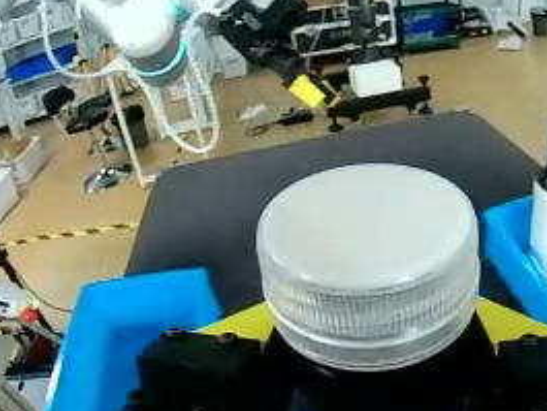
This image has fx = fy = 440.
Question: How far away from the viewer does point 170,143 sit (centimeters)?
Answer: It's about 302.4 centimeters away.

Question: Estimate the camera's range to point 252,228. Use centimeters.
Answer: Close to 66.9 centimeters.

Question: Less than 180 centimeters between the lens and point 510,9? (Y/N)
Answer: N

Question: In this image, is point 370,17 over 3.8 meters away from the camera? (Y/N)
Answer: N

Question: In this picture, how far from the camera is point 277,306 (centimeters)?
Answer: The depth is 8.7 centimeters.

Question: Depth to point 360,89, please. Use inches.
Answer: Approximately 103.1 inches.

